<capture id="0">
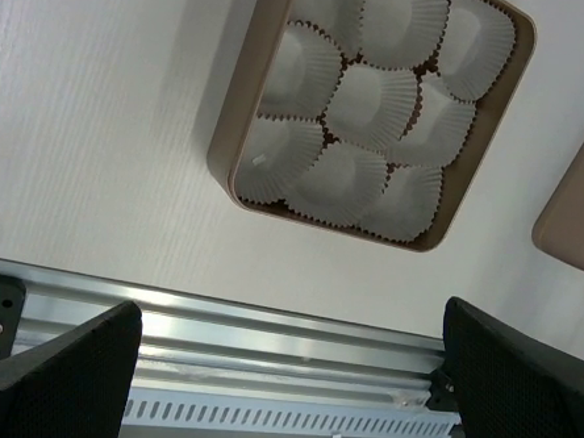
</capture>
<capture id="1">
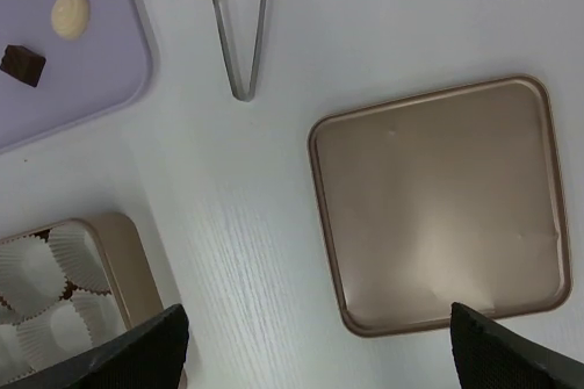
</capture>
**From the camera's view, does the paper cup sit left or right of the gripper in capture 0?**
right

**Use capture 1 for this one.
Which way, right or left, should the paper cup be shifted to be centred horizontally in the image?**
right

